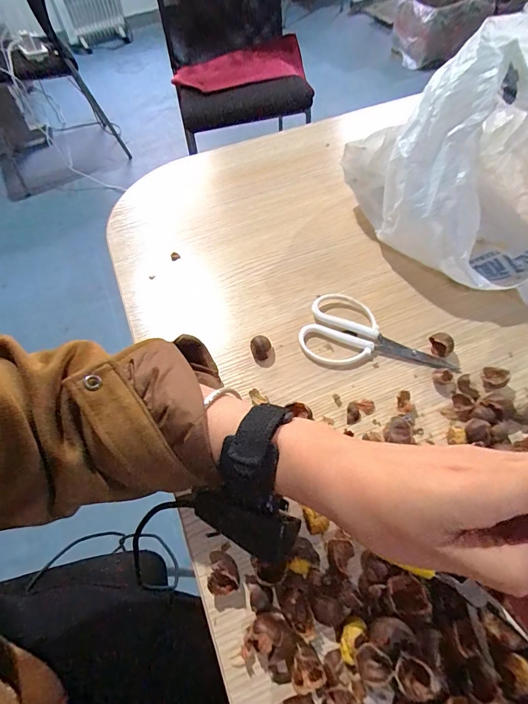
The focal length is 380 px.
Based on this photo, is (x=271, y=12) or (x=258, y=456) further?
(x=271, y=12)

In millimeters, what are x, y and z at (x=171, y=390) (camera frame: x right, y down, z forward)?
(-65, 27, 266)

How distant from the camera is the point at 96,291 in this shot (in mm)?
1630

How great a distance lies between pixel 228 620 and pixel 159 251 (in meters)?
0.374

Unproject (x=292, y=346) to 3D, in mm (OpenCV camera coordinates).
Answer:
(28, -5, 372)

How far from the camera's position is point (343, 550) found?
0.887ft

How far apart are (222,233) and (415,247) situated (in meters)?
0.225

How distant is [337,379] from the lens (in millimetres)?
351

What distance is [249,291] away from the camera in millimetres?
414

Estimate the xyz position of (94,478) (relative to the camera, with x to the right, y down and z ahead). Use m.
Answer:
(-0.122, 0.091, 0.273)

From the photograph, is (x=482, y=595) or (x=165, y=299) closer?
(x=482, y=595)

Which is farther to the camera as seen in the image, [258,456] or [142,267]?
[142,267]

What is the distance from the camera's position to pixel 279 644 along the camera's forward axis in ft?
0.766

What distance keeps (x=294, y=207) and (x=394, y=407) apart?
296 millimetres

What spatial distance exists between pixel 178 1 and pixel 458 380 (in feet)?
4.862

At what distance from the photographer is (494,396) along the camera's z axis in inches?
12.46

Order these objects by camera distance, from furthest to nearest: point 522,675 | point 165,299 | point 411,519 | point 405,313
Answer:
point 165,299 → point 405,313 → point 522,675 → point 411,519

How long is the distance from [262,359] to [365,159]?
259mm

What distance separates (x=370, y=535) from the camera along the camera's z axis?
204mm

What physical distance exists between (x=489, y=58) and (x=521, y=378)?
0.280m

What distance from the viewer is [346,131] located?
0.594 meters

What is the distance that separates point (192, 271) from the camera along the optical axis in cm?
43.9

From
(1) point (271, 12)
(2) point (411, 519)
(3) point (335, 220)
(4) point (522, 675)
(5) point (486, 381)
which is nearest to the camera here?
(2) point (411, 519)
